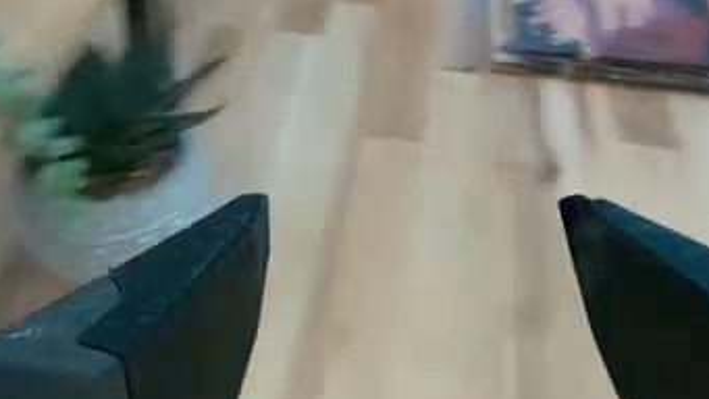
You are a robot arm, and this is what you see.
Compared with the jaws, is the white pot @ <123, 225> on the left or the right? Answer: Left, that's it.
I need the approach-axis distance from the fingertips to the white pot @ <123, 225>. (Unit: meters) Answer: It's 0.187 m.
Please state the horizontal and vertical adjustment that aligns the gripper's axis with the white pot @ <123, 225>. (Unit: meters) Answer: Move the gripper 0.126 m to the left and 0.106 m down.
